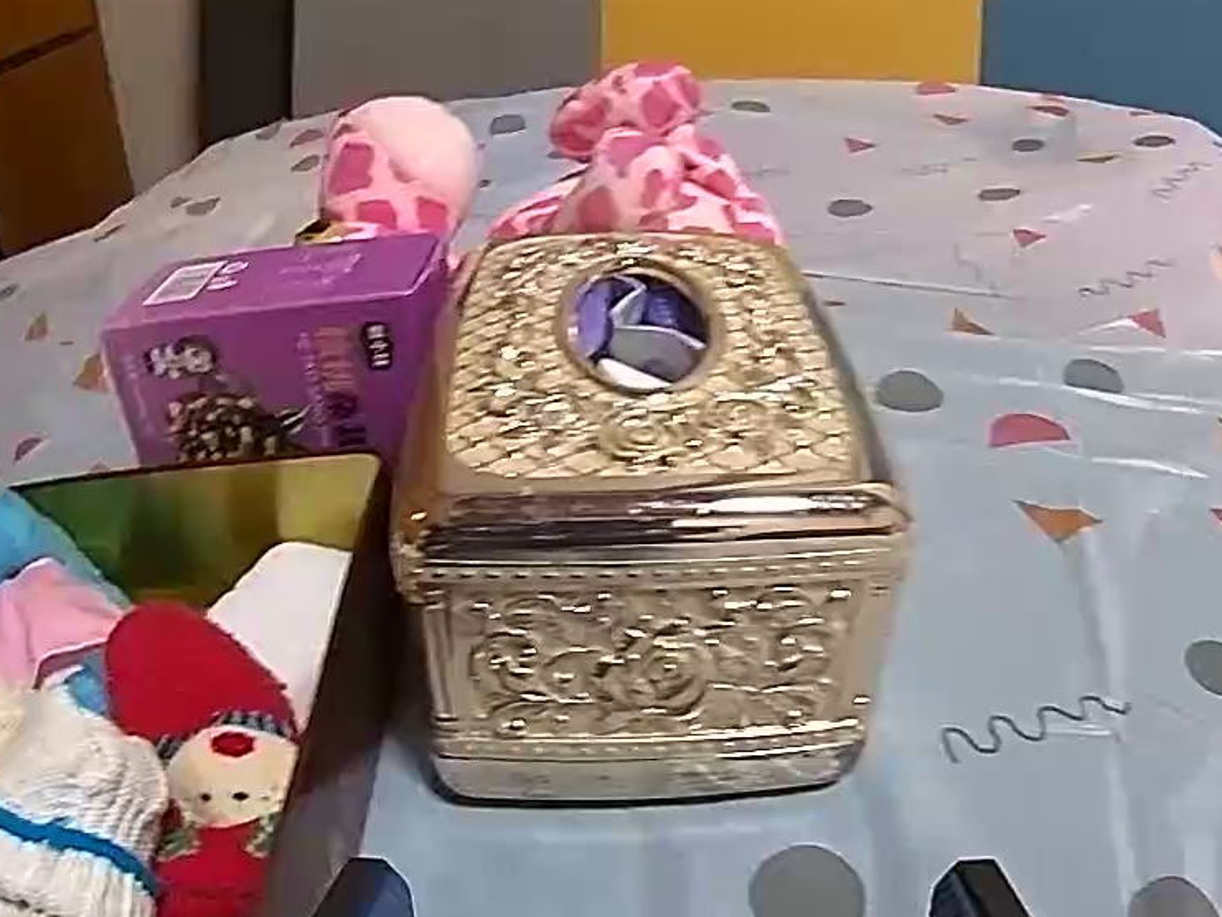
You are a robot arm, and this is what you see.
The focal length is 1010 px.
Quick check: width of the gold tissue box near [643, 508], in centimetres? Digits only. 11
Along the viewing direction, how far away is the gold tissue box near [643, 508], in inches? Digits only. 9
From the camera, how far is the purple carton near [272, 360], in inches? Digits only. 12
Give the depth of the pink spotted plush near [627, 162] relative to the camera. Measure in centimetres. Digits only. 33
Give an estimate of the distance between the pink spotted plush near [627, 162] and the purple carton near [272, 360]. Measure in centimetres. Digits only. 14
